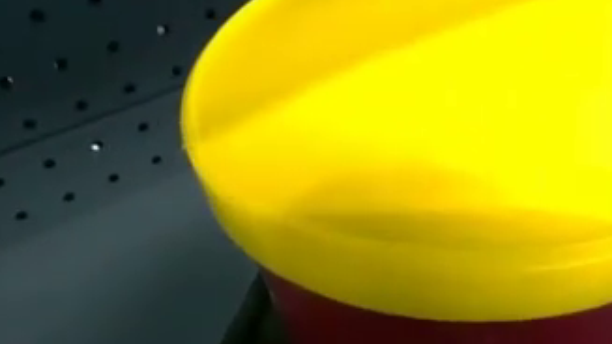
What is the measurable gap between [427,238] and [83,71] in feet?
0.96

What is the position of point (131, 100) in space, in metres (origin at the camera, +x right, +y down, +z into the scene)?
(-0.087, -0.036, 0.336)

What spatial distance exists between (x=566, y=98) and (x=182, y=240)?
11.47 inches

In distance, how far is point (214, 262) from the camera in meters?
0.32

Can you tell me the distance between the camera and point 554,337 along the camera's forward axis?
59mm

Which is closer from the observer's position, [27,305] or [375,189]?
[375,189]

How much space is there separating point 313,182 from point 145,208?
12.24 inches

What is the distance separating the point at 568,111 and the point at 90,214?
33.2 cm

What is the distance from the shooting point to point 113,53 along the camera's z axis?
318 millimetres

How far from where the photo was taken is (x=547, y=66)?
67mm

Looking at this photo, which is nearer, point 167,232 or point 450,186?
point 450,186

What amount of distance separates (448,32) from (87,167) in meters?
0.31

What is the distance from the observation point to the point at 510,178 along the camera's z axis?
0.185ft

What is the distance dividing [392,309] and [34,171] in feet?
1.03

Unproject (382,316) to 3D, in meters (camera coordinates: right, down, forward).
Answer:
(0.008, 0.015, 0.061)

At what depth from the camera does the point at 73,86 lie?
1.052 feet

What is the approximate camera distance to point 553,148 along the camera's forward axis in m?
0.06

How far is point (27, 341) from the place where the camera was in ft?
0.99

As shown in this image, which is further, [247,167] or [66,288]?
[66,288]

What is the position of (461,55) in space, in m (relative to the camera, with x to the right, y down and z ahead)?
(0.018, -0.013, 0.070)

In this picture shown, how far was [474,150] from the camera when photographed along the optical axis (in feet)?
0.20
